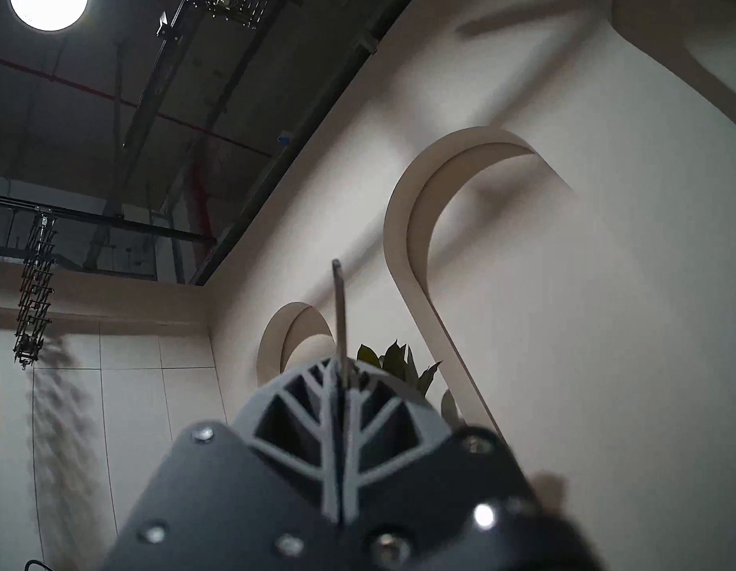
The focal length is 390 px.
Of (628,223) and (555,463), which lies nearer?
(628,223)

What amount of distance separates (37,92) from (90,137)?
2.276ft

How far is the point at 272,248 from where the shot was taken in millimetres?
2563

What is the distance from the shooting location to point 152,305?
279.5 cm

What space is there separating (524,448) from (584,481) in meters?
0.25

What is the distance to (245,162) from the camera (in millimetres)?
4207

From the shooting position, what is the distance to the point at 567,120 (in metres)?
1.32

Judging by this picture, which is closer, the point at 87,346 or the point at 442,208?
the point at 442,208

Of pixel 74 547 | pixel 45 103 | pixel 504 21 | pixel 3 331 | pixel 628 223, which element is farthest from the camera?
pixel 45 103

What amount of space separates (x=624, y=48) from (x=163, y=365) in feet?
10.00

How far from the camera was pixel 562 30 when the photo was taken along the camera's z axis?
4.386 feet

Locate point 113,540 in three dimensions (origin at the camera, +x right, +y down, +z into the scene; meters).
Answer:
(-1.331, 1.386, 1.793)

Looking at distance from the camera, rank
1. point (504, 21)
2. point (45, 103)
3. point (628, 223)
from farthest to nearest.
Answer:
point (45, 103) → point (504, 21) → point (628, 223)

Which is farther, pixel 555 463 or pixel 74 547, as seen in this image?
pixel 74 547

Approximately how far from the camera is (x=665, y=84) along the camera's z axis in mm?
1082

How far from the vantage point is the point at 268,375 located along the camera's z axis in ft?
8.48

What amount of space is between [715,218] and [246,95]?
3.87 metres

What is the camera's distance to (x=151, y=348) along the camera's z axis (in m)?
2.60

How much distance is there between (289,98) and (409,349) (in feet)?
9.99

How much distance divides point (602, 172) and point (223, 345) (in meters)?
2.63

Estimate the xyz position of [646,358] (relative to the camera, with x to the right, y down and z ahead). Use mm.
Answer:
(930, 253, 1243)

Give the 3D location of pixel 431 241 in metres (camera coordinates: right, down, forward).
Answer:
(0.319, -0.209, 1.916)

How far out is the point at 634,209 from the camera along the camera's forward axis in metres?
1.15
